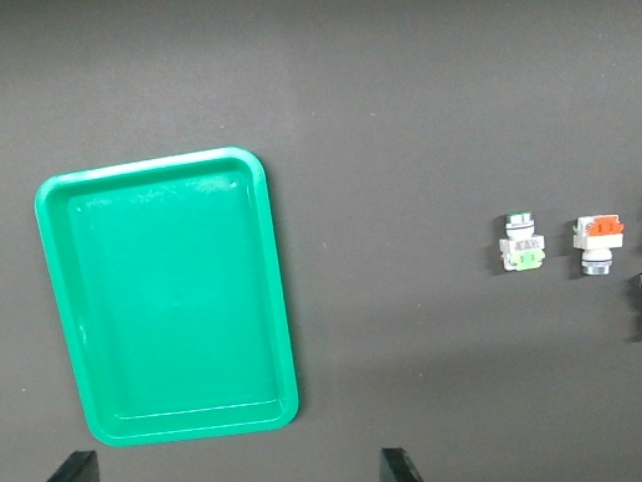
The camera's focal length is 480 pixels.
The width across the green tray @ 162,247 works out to 26 cm.
